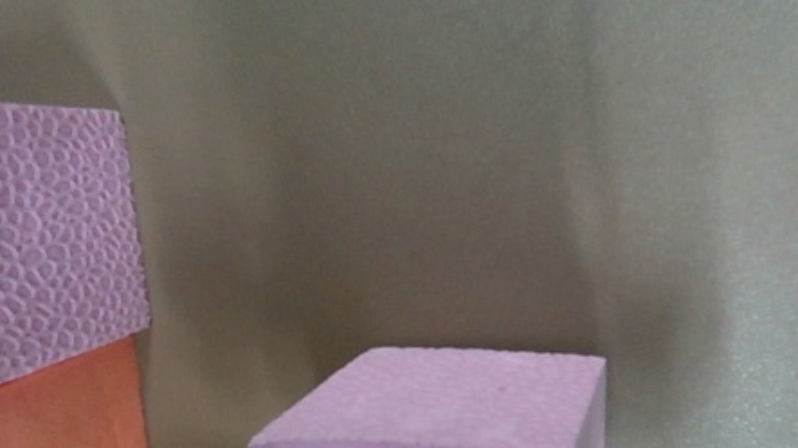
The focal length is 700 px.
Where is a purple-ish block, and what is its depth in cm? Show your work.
Pixel: (26, 270)
Edge pixels: (28, 107), (28, 373)
Size in the image = 373 - 107 = 266 px
Real size: about 6.0 cm
Depth = focal length * real size / size in the image = 700 * 6.0 / 266 = 15.8 cm
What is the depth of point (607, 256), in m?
0.168
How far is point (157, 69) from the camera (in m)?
0.181
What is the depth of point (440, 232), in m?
0.174
